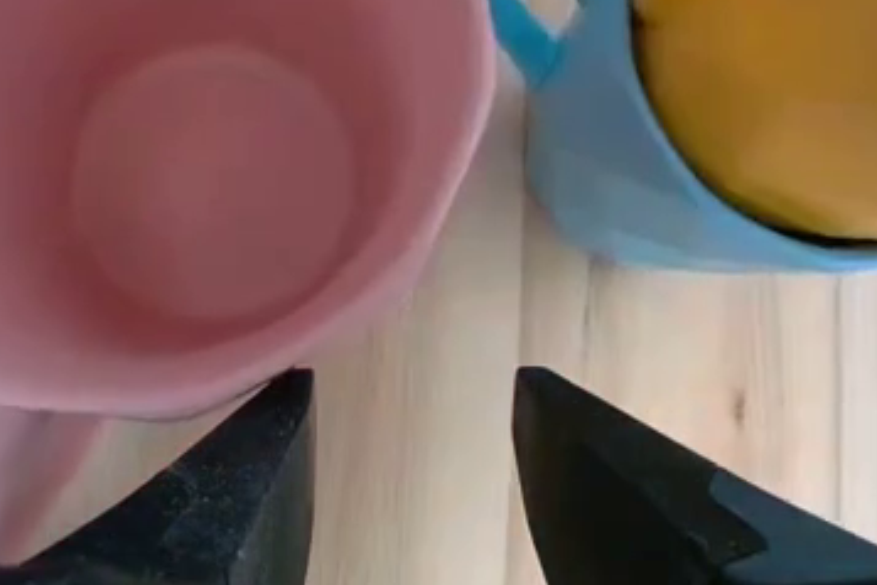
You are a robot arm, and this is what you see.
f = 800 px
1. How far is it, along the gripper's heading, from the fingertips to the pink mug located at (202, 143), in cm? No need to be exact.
Roughly 9 cm ahead of the tips.
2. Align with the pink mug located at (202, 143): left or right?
The answer is left.
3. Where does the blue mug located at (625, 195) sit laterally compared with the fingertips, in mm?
From here, 48 mm right.
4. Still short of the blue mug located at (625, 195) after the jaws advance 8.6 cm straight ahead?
nope
